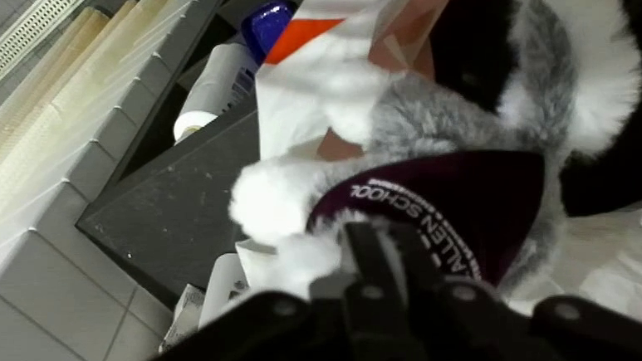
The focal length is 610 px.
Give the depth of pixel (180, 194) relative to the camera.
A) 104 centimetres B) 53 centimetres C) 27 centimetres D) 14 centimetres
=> B
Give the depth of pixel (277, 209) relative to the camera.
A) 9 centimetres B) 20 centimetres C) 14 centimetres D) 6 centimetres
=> B
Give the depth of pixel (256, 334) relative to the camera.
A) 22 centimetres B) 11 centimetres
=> B
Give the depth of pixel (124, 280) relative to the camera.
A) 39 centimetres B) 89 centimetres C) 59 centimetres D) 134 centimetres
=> C
